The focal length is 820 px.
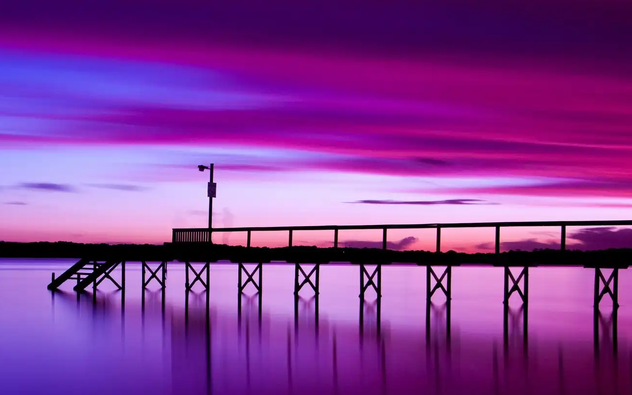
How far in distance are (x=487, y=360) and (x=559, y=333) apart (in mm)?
8798

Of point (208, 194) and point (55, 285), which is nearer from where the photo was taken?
point (208, 194)

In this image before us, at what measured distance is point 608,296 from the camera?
196 feet

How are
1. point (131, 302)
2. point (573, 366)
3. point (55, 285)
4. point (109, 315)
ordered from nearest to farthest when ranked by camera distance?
point (573, 366), point (109, 315), point (131, 302), point (55, 285)

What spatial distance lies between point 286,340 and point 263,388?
333 inches

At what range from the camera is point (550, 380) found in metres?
17.5

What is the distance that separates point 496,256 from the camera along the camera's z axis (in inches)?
1092

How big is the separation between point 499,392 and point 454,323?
16.0 m

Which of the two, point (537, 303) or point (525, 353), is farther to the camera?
point (537, 303)

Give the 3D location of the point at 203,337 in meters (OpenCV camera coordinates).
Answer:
(-3.61, 4.48, 26.05)

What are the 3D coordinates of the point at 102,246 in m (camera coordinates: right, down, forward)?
(-12.61, 2.89, 48.03)

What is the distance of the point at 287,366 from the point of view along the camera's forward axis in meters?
19.6

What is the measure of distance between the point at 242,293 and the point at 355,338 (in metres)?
30.8

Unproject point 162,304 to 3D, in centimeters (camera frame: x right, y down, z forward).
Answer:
(-776, 539, 4106)

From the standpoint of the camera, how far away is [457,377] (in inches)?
707

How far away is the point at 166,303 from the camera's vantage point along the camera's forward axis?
140 feet

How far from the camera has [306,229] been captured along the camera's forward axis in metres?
30.9

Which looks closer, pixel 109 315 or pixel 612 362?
pixel 612 362

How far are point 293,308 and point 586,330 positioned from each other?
47.7 ft

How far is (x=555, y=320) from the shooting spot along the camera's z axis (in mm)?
34183

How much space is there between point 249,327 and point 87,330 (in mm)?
5646

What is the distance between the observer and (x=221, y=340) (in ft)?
82.4

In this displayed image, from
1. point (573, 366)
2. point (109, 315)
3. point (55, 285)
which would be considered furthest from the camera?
point (55, 285)
